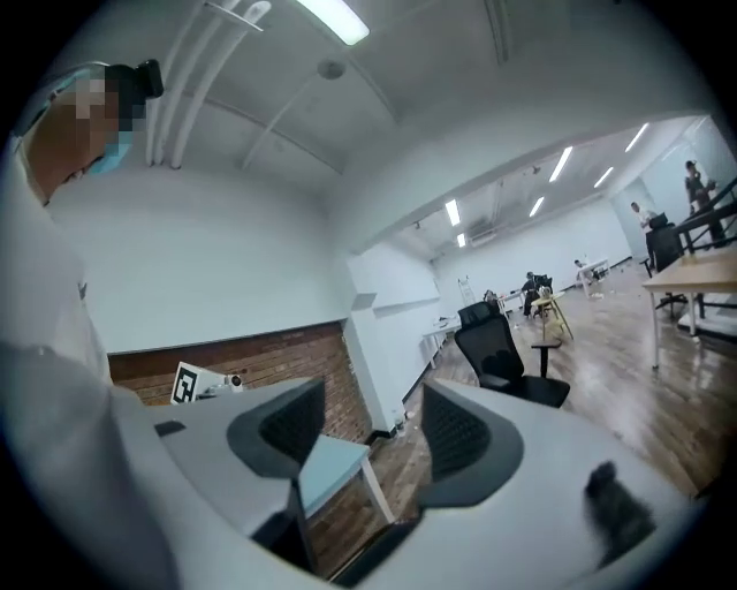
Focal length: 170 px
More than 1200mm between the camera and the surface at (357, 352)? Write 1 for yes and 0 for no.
1
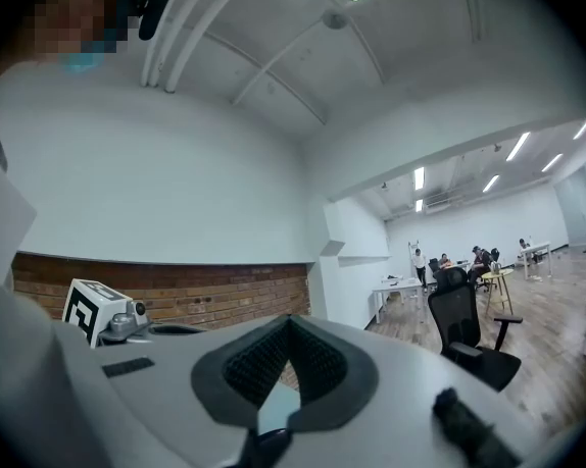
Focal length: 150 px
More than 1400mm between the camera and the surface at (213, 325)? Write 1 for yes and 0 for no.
0
